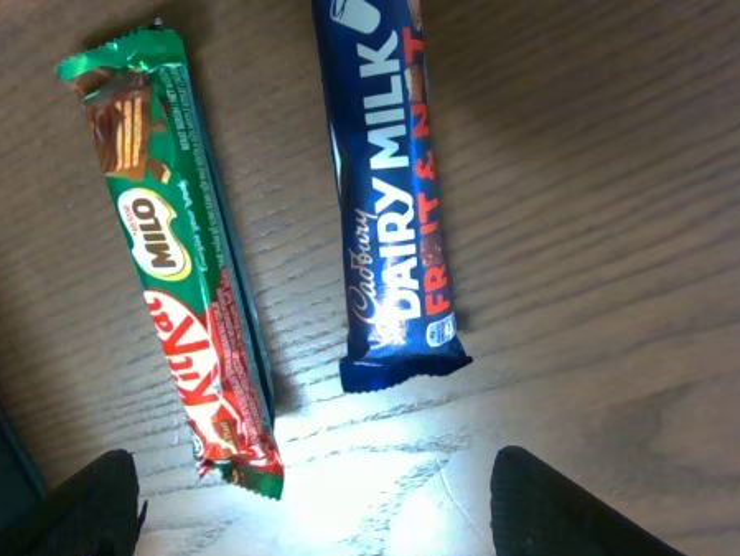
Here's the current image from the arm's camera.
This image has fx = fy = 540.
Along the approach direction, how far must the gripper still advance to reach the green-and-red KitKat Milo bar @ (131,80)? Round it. 8 centimetres.
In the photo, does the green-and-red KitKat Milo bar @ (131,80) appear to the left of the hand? Yes.
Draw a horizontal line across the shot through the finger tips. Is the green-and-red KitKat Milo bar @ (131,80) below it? No.
